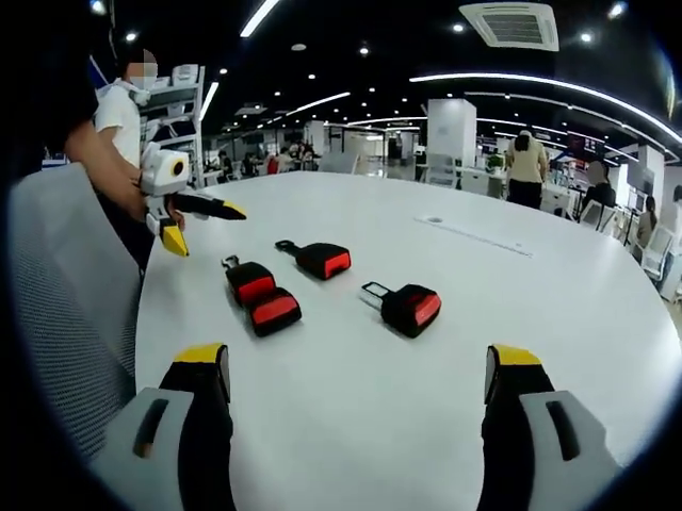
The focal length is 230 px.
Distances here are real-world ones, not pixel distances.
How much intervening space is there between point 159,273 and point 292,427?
0.379 metres

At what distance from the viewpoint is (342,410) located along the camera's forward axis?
0.135 metres

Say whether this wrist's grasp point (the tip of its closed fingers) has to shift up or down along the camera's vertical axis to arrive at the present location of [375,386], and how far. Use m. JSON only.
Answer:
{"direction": "down", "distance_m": 0.044}

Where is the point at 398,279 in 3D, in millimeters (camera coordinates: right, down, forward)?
(67, 37, 309)

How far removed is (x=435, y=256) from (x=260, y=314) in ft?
0.996

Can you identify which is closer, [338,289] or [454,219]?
[338,289]

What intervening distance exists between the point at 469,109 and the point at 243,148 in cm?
634.1

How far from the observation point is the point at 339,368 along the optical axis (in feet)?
0.567

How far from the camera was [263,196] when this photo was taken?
34.72 inches

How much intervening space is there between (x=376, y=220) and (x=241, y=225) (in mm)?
367

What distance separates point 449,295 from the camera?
0.269m

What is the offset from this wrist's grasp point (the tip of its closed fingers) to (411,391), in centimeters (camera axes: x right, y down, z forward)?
(4.5, 4.7, 2.4)

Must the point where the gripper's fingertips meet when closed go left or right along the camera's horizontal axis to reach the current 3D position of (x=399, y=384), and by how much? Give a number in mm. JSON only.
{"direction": "right", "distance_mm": 36}

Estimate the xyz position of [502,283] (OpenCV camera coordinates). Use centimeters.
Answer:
(23.5, 4.7, 28.8)

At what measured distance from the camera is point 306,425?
0.401 ft

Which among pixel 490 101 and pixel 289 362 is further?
pixel 490 101

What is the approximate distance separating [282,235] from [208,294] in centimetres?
23.4

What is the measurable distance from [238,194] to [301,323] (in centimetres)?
94.6

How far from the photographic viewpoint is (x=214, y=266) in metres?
0.340

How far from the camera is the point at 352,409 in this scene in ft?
0.447

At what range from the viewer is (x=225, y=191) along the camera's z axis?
3.555ft

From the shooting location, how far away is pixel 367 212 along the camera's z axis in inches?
25.39

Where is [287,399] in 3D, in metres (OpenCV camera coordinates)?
(-0.048, 0.112, 0.141)

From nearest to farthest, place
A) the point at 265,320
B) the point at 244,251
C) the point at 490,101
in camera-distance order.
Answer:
the point at 265,320 < the point at 244,251 < the point at 490,101

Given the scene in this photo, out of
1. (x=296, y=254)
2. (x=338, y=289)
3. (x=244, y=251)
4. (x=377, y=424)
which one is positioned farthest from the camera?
(x=244, y=251)

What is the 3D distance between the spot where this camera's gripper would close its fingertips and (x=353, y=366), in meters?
0.061

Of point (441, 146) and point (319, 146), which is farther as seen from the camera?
point (319, 146)
